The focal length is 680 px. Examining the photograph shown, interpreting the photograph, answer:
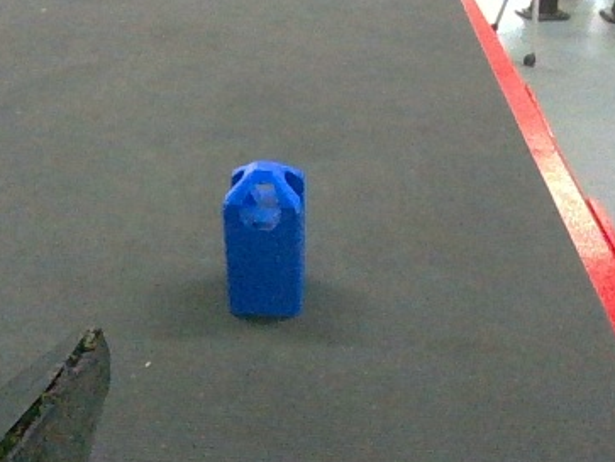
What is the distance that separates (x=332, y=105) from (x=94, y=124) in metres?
0.250

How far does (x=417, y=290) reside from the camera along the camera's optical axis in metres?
0.458

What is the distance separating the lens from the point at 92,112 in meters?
0.710

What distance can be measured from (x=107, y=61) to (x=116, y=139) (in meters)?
0.233

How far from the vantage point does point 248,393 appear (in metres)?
0.377

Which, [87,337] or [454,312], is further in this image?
[454,312]

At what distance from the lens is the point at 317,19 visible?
3.336ft

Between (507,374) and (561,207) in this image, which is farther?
(561,207)

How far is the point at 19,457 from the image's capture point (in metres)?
0.075

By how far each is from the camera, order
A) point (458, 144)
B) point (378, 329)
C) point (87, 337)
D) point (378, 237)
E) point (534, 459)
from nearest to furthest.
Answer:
point (87, 337) → point (534, 459) → point (378, 329) → point (378, 237) → point (458, 144)

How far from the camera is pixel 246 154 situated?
0.631 m

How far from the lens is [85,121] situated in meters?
0.692

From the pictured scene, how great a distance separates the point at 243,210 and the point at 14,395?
307 millimetres

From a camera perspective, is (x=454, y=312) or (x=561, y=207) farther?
(x=561, y=207)

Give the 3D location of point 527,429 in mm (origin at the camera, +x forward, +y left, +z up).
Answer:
(359, -116, -104)

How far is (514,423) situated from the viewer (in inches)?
14.22

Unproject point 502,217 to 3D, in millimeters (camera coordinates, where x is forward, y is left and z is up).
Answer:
(542, -156, 11)

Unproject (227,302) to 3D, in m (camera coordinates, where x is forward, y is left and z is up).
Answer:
(0.442, 0.051, -0.045)

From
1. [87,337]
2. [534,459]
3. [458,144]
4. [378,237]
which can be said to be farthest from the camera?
[458,144]

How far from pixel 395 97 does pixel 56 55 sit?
0.433 meters

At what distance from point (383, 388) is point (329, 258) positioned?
0.129 metres

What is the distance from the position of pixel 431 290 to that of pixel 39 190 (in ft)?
1.085

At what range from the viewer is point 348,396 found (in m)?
0.376
